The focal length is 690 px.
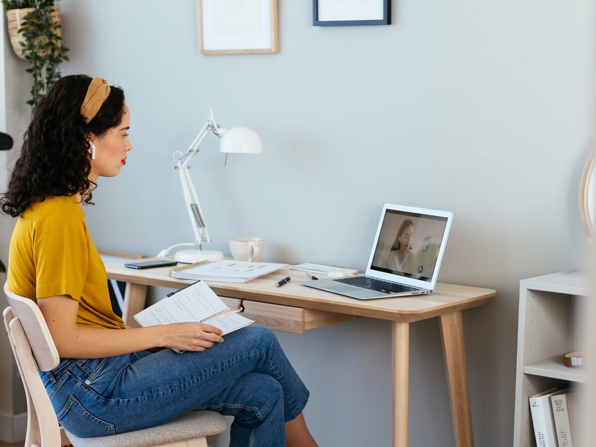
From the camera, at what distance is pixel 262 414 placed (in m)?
1.67

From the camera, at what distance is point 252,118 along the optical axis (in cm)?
256

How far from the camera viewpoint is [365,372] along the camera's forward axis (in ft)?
7.85

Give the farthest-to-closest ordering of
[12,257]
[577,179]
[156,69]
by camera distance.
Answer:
[156,69]
[577,179]
[12,257]

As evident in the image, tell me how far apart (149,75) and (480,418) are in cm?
180

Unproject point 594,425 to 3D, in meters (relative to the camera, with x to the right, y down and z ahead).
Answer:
(0.12, 0.08, 0.29)

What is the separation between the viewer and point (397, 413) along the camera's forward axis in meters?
1.79

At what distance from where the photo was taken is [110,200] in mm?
2997

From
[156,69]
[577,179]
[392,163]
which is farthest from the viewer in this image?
[156,69]

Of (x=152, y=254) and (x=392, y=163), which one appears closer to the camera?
(x=392, y=163)

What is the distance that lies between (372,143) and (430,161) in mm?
214

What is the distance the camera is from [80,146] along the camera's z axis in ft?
5.41

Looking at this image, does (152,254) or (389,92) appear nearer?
(389,92)

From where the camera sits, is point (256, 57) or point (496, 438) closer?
point (496, 438)

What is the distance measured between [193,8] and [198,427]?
168 cm

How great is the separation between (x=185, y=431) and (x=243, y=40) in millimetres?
1484

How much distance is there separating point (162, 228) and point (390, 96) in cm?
114

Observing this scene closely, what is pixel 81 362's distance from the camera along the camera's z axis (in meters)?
1.57

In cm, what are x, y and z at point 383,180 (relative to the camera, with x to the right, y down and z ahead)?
(28, -14, 228)

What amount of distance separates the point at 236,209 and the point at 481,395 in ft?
3.66

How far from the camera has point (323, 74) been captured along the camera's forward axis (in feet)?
7.82

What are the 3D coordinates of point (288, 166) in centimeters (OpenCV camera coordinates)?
(-3, -20, 250)

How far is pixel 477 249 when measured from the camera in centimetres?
211
